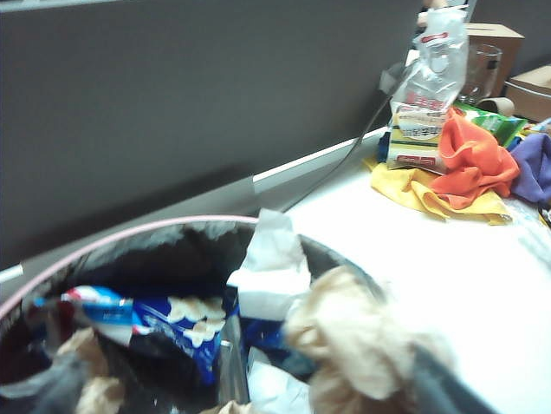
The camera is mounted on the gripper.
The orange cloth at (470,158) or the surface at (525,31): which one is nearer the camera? It looks like the orange cloth at (470,158) is nearer.
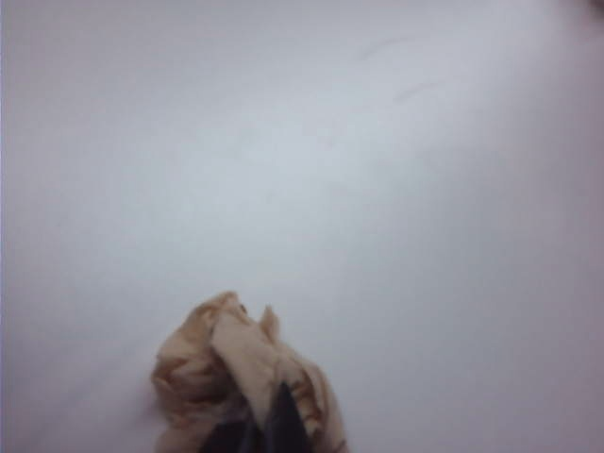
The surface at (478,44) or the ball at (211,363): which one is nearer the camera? It looks like the ball at (211,363) is nearer.
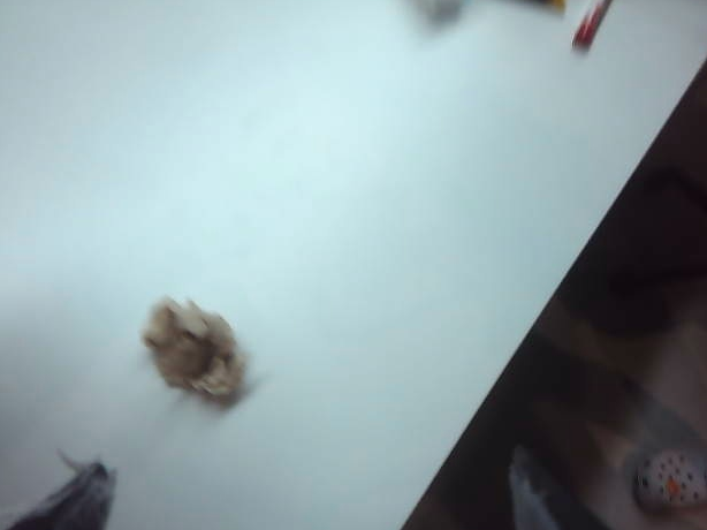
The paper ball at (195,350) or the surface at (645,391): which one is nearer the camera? It looks like the paper ball at (195,350) is nearer.
